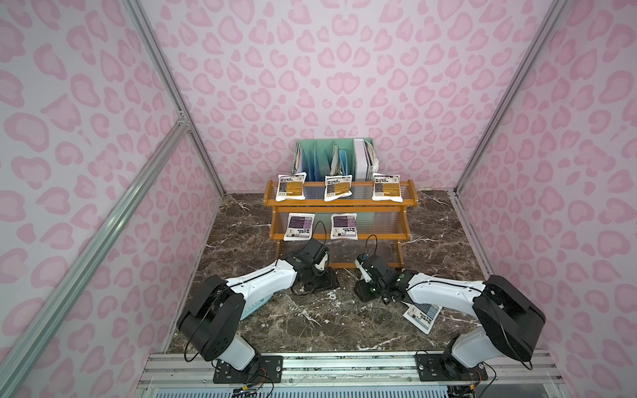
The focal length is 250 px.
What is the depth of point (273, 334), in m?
0.820
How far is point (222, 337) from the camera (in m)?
0.446
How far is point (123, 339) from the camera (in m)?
0.687
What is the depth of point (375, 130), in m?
1.034
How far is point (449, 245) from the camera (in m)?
1.036
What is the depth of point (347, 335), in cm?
81.7
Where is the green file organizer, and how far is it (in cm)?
(357, 158), 97.6 cm
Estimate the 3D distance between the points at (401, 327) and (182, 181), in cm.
97.3
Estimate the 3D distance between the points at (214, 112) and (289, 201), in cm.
49.9
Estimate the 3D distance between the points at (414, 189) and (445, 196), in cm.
50.4
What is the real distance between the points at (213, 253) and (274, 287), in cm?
57.3
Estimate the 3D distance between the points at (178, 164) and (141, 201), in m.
0.293
